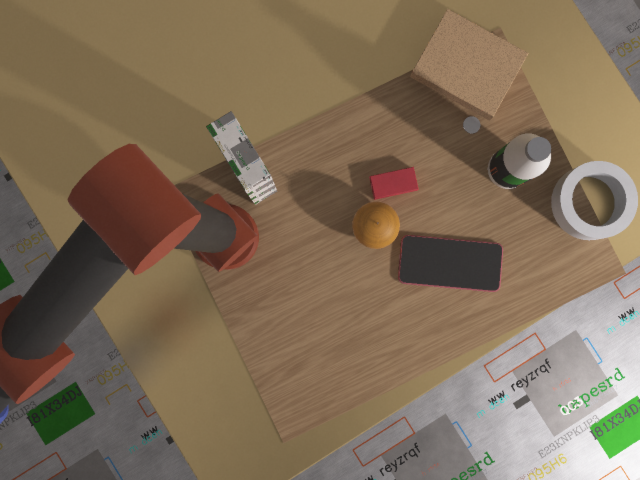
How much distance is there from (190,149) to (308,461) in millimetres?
482

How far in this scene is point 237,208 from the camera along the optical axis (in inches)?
48.35

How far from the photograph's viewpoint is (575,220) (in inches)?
47.81

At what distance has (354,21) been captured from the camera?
1281 mm

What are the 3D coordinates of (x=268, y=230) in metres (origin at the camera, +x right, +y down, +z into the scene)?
(-0.075, -0.014, 1.261)

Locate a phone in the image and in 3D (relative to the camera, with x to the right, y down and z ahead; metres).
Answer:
[450,263], at (0.188, 0.034, 1.250)

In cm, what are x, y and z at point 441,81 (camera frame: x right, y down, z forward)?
(17.4, -22.7, 124.3)

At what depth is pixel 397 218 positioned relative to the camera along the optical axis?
3.994 ft

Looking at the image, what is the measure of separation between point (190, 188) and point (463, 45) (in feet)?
1.457

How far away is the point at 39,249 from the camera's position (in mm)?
1989

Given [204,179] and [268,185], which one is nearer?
[268,185]

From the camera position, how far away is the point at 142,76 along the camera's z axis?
4.185 ft

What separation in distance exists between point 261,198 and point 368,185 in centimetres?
15.8

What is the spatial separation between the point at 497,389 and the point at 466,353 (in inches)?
30.13

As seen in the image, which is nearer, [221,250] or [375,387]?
[221,250]

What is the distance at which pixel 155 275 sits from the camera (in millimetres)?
1259

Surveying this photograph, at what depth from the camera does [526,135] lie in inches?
44.66
